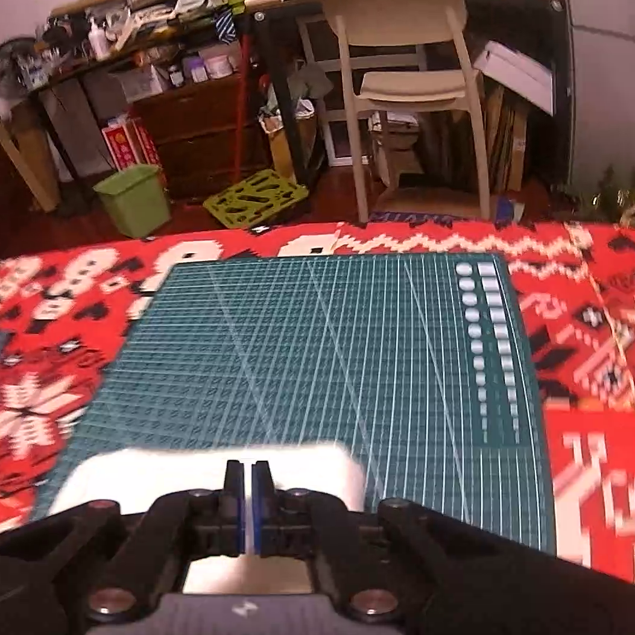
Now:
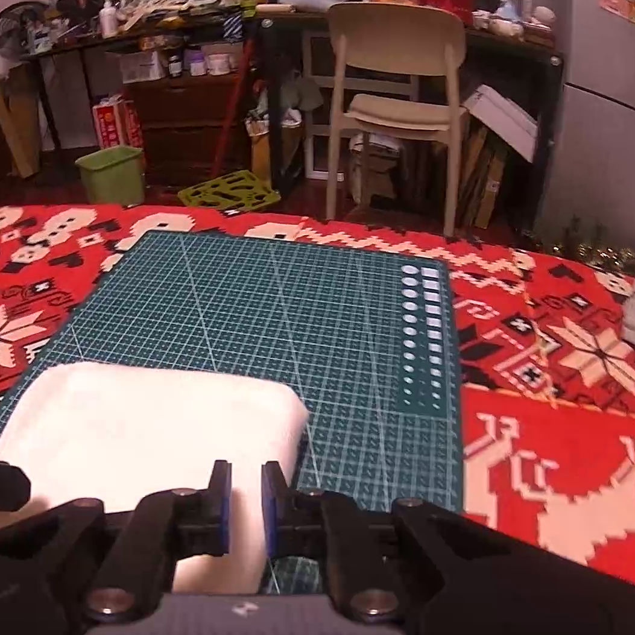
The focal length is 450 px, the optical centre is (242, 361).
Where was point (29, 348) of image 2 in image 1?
[64, 420]
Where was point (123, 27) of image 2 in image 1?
[115, 46]
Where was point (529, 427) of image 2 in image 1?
[616, 443]
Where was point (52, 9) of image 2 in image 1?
[40, 41]
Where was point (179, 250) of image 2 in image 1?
[210, 284]
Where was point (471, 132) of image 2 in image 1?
[488, 93]
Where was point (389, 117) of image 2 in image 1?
[403, 91]
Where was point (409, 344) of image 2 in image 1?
[478, 363]
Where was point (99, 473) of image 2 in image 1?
hidden
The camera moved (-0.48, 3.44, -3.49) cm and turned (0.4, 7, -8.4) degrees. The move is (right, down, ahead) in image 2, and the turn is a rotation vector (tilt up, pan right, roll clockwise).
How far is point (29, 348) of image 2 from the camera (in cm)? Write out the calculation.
Same point in image 1: (64, 420)
Lens distortion: too large to triangulate
Depth ≈ 33.1 cm
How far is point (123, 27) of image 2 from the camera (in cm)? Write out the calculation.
Same point in image 1: (115, 46)
Lens distortion: too large to triangulate
Depth ≈ 138.0 cm
